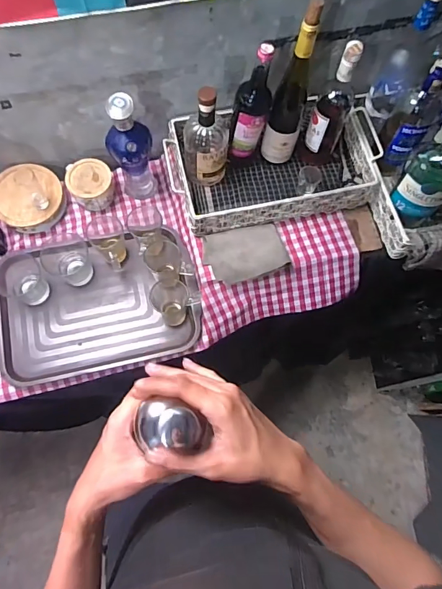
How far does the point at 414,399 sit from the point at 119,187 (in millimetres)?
1231

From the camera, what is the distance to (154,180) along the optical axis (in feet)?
3.190

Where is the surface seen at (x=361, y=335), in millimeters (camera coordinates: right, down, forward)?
(473, 139, 1381)

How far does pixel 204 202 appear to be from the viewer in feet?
2.997

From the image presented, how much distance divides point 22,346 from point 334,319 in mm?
1005

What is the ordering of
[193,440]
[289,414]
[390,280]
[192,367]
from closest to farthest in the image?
[193,440] → [192,367] → [390,280] → [289,414]

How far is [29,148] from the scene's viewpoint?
0.880 m

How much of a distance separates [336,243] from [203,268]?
0.976 ft

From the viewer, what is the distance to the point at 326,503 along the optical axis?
39.1 cm

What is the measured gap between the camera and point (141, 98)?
0.825m

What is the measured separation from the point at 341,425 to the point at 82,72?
1.305m

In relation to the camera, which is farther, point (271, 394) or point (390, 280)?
point (271, 394)

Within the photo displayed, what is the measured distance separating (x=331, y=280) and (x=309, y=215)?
15.2 cm

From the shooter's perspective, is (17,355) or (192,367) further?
(17,355)

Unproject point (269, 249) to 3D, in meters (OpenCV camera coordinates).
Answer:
(0.102, -0.095, 0.861)

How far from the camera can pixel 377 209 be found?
0.901 meters

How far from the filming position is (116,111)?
0.734 m

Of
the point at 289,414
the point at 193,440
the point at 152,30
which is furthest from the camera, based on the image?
the point at 289,414

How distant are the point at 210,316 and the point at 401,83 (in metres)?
0.597

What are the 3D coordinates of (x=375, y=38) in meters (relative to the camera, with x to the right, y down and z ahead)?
(0.317, -0.525, 0.850)

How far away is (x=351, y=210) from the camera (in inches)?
36.58

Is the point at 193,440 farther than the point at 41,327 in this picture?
No

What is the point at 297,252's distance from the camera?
87.7cm
